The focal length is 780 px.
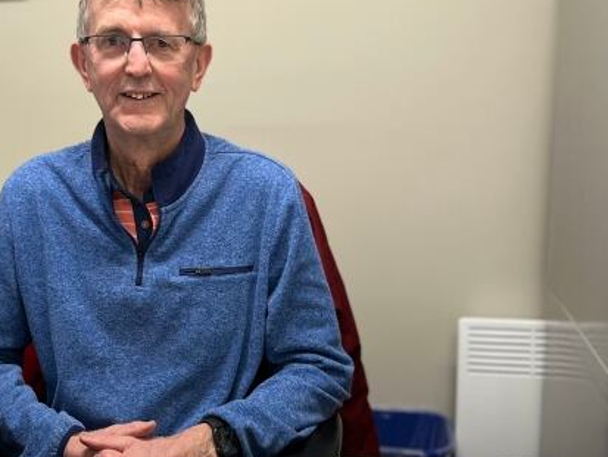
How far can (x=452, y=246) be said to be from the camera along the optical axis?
7.20ft

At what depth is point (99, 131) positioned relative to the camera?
135cm

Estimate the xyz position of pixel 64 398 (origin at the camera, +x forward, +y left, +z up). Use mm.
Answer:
(1297, 412, -293)

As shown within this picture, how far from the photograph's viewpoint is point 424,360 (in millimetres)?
2256

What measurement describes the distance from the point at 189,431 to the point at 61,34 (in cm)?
142

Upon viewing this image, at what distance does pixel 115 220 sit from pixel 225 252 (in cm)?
20

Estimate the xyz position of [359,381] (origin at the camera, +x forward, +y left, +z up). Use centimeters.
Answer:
(169, -12, -33)

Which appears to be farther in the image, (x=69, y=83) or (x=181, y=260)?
(x=69, y=83)

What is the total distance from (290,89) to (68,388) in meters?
1.14

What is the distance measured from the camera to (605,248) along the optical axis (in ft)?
5.34

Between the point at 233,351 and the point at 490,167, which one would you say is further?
the point at 490,167

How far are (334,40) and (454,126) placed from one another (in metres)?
0.39

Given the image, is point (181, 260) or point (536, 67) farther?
point (536, 67)

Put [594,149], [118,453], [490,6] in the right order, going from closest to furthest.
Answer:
[118,453], [594,149], [490,6]

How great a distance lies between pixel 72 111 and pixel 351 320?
111 cm

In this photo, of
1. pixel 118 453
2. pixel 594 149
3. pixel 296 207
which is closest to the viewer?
pixel 118 453

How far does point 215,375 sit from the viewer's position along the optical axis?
1314 mm

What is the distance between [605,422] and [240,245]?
843mm

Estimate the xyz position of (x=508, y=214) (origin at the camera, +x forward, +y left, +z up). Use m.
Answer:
(2.17, -0.54, 0.04)

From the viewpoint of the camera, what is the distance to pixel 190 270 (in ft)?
4.23

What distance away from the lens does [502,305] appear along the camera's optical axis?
2.21 metres

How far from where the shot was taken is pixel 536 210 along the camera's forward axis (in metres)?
2.16

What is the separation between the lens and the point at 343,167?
7.18ft
